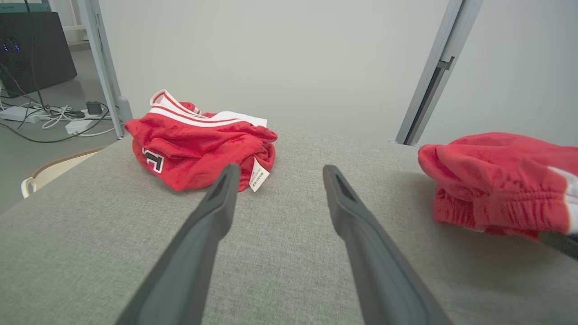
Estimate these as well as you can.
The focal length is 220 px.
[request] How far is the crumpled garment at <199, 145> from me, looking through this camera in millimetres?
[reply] ~243 millimetres.
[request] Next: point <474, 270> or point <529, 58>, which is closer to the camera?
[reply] Point <474, 270>.
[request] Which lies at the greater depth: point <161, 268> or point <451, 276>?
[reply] Point <451, 276>.
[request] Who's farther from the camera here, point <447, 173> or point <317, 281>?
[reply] Point <447, 173>.
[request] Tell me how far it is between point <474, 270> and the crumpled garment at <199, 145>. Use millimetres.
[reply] ~291 millimetres.
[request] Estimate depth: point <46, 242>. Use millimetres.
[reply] ~184 millimetres.
